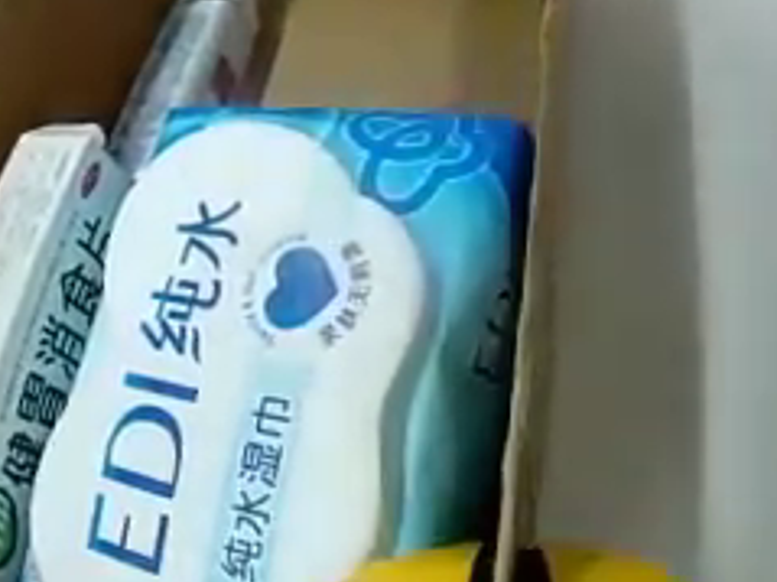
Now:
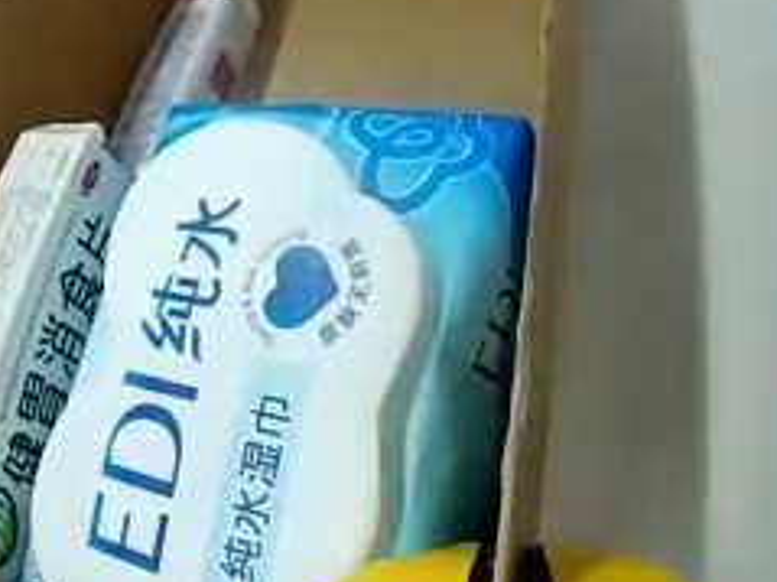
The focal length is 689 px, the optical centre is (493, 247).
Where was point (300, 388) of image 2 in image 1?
[300, 389]
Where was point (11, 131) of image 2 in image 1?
[10, 133]
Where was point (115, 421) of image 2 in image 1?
[114, 422]
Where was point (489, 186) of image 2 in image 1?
[487, 189]
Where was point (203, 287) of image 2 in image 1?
[203, 289]
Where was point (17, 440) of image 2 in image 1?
[17, 441]
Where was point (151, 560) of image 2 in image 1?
[151, 562]
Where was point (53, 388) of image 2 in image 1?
[53, 389]
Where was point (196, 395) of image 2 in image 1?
[196, 396]
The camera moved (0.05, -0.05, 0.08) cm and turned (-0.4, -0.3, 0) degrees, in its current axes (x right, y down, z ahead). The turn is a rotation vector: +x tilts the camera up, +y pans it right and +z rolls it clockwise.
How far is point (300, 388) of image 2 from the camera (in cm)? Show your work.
Same point in image 1: (300, 389)
Lens distortion: too large to triangulate
Depth ~ 11.3 cm
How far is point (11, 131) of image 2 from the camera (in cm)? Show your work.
Same point in image 1: (10, 133)
Lens distortion: too large to triangulate
Depth ~ 15.4 cm
